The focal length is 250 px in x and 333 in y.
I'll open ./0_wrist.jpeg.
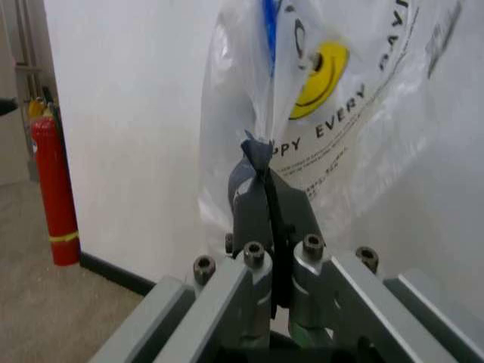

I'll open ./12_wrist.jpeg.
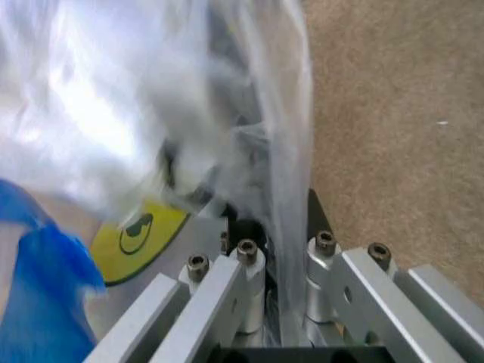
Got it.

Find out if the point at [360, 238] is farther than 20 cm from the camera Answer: yes
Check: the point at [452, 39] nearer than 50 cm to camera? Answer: yes
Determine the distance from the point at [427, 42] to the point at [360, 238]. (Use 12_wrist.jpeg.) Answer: 21 cm
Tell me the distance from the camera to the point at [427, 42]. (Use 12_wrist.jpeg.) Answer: 32 cm
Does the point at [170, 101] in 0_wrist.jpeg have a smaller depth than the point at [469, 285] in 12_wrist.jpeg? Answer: no
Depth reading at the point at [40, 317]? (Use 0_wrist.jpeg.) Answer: 73 cm
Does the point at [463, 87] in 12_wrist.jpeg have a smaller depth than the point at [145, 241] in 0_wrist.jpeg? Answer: yes
